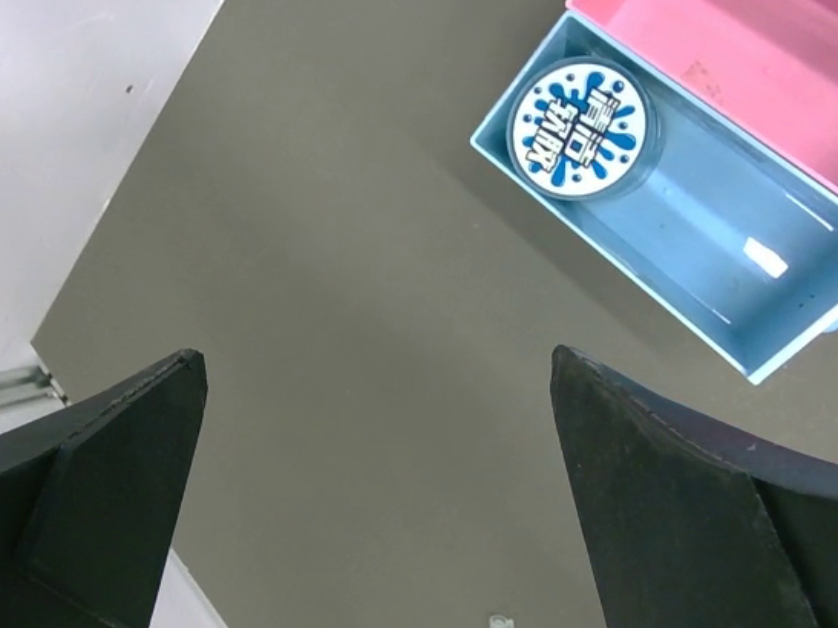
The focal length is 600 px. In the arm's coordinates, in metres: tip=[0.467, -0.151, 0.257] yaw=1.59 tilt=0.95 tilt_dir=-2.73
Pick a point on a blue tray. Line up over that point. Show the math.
Blue tray: pixel (708, 247)
Where the gripper would land: (566, 309)
Gap right in the image: about 0.074 m
Gap up in the image: about 0.034 m
Image right, in the arm's axes = (cos(yaw), sin(yaw)) = (cos(1.59), sin(1.59)) = (-0.019, 1.000)
Image up, in the arm's axes = (-sin(yaw), cos(yaw)) = (-1.000, -0.019)
Move = gap right * image right + gap up * image up = 0.074 * (-0.019, 1.000) + 0.034 * (-1.000, -0.019) = (-0.035, 0.073) m
Goal = tip + move = (0.467, -0.151) + (-0.035, 0.073) = (0.432, -0.078) m
Distance to move = sqrt((-0.035)^2 + 0.073^2) = 0.081 m
Lined up to begin with (within 0.02 m)? 0.081 >= 0.02, so no
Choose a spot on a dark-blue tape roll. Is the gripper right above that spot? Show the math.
Dark-blue tape roll: pixel (579, 130)
Where the gripper would land: (566, 309)
Gap right in the image: about 0.022 m
Gap up in the image: about 0.086 m
Image right, in the arm's axes = (cos(yaw), sin(yaw)) = (cos(1.59), sin(1.59)) = (-0.019, 1.000)
Image up, in the arm's axes = (-sin(yaw), cos(yaw)) = (-1.000, -0.019)
Move = gap right * image right + gap up * image up = 0.022 * (-0.019, 1.000) + 0.086 * (-1.000, -0.019) = (-0.086, 0.020) m
Goal = tip + move = (0.467, -0.151) + (-0.086, 0.020) = (0.381, -0.131) m
Distance to move = sqrt((-0.086)^2 + 0.020^2) = 0.088 m
Lined up (within 0.02 m)? 0.088 >= 0.02, so no
